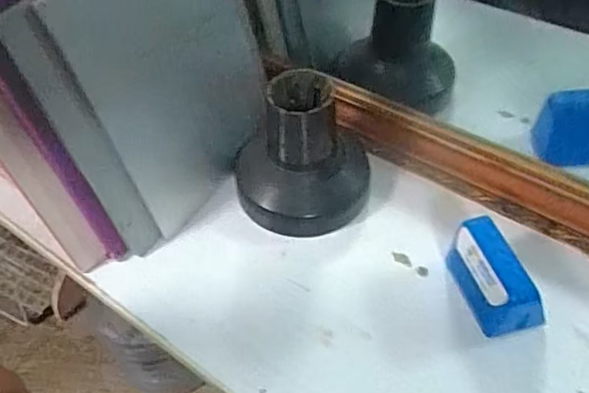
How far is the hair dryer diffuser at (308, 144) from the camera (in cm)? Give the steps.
Edges: (303, 69), (303, 237)
Physical size ≈ 18.3 cm
Size in the image = 237 − 69 = 168 px
Focal length ≈ 570 px
Distance = focal length × physical size / size in the image = 570 × 18.3 / 168 = 62.1 cm
